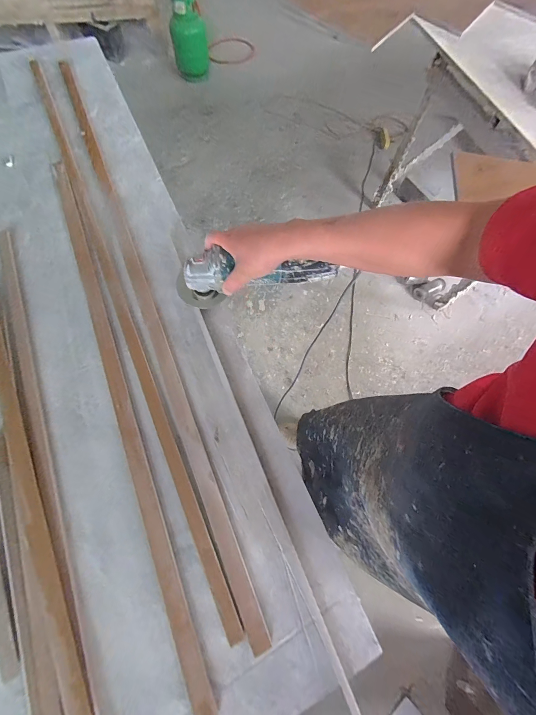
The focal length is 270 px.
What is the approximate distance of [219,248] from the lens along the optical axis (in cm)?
42.5

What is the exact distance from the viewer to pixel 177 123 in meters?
2.089

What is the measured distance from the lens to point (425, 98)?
49.13 inches

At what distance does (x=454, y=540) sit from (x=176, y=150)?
8.102 ft

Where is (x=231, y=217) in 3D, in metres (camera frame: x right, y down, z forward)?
(-0.233, -0.891, 1.755)

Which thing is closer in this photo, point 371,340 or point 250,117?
point 371,340

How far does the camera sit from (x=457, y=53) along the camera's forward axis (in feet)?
2.781

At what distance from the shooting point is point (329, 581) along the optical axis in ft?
1.265

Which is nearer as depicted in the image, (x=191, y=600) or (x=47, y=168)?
(x=191, y=600)

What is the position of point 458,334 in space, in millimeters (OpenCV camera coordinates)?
(1062, -128, 1534)

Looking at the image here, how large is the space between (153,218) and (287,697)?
0.792m

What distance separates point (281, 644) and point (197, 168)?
2.320 m

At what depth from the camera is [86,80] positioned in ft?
2.298

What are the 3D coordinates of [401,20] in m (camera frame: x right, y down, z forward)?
(0.440, -1.115, 0.909)

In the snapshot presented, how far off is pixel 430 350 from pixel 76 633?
1657mm

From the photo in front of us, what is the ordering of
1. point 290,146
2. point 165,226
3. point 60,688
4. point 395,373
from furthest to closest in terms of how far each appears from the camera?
point 290,146 → point 395,373 → point 165,226 → point 60,688

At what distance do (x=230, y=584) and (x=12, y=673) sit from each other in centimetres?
26.2

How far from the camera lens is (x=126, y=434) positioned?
42.2cm

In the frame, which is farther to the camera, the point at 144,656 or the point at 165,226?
the point at 165,226

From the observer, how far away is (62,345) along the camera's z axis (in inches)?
18.25

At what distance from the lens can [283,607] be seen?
1.235 feet

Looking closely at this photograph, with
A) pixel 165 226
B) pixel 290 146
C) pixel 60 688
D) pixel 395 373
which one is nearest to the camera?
pixel 60 688

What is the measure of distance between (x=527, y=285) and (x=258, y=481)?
0.395 metres
